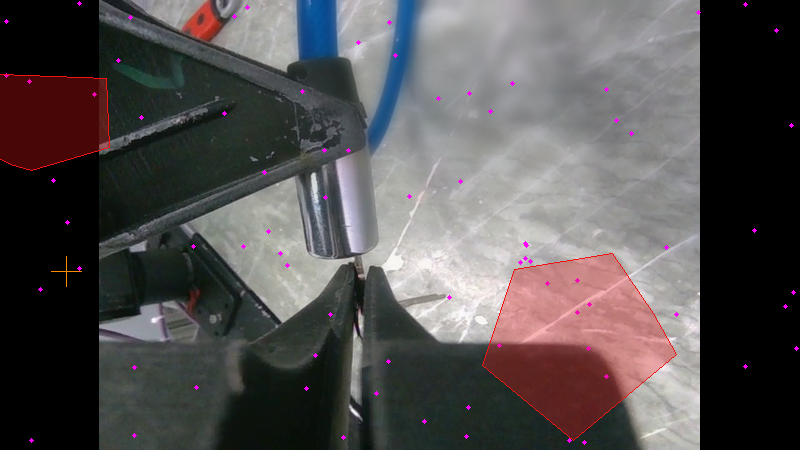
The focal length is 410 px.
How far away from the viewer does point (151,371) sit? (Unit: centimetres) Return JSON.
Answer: {"value_cm": 3.1}
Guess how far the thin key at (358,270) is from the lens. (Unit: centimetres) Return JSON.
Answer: {"value_cm": 13.6}
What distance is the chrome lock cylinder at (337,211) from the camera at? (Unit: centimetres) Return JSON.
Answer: {"value_cm": 12.2}
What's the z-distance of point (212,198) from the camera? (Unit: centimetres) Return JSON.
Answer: {"value_cm": 10.7}
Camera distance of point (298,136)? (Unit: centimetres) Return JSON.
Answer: {"value_cm": 11.0}
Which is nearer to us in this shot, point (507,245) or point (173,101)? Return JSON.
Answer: {"value": "point (173,101)"}
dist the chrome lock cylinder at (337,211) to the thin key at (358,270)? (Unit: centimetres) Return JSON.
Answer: {"value_cm": 2.4}
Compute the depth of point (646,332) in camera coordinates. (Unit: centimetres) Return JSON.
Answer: {"value_cm": 23.3}
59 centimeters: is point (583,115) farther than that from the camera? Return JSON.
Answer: {"value": false}
